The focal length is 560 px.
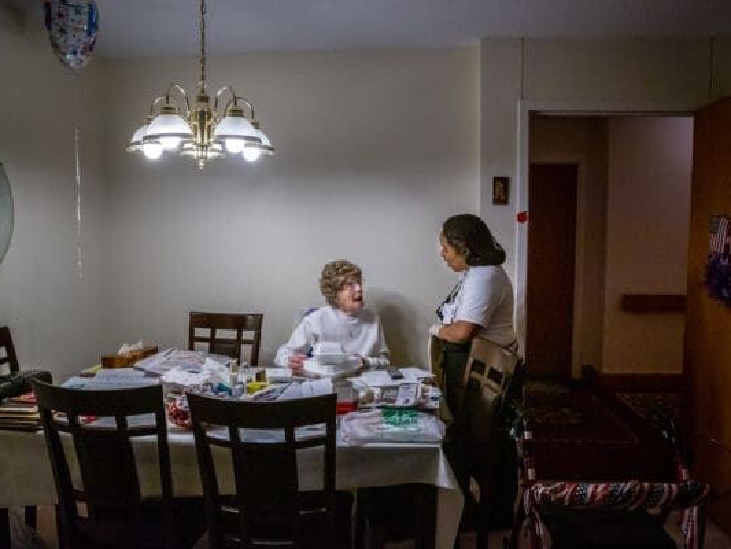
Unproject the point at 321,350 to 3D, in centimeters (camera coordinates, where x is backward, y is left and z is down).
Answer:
(-243, 19, 33)

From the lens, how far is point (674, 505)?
1.41 m

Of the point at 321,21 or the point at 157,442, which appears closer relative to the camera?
the point at 157,442

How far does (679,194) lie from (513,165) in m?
2.24

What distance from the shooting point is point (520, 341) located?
328 cm

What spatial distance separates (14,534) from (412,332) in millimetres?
2190

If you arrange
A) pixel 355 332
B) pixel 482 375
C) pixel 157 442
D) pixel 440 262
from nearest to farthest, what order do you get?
1. pixel 157 442
2. pixel 482 375
3. pixel 355 332
4. pixel 440 262

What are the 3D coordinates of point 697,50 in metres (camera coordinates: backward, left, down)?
(-3.09, -1.84, -1.24)

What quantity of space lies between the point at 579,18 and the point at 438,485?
2419 mm

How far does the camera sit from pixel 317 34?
3110mm

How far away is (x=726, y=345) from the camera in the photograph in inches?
104

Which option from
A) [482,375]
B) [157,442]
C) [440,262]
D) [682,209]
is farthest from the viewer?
[682,209]

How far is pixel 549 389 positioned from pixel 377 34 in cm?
311

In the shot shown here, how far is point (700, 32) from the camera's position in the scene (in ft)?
9.87

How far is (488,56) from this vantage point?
3177mm

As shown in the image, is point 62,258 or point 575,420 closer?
point 62,258

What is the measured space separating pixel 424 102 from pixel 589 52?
955mm

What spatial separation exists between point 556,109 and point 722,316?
1.39m

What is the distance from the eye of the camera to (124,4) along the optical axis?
2.70m

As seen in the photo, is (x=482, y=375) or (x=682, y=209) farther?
(x=682, y=209)

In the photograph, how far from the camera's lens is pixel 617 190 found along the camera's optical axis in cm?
464

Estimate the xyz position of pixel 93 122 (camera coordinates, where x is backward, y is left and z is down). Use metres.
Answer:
(-3.47, 1.66, -0.93)

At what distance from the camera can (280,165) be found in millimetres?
3480
